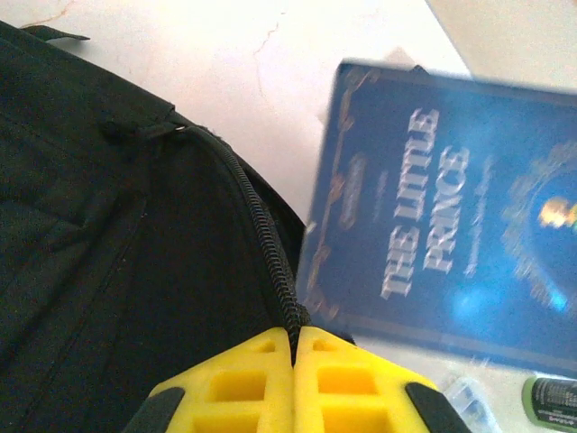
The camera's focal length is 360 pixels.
what's the real distance the surface at x=428, y=262 to the surface at x=409, y=94
Tell me briefly.
Answer:
0.09 m or so.
I need to know which of the surface at x=471, y=401 and the surface at x=441, y=214 is farther from the camera. Tell me briefly.
Answer:
I'd go with the surface at x=471, y=401.
Depth estimate for the surface at x=409, y=94, please. Tell me briefly.
Answer:
0.19 m, roughly.
Is the separation between the surface at x=432, y=77 and the camera under 0.12 m? Answer yes or no.
Answer:
no
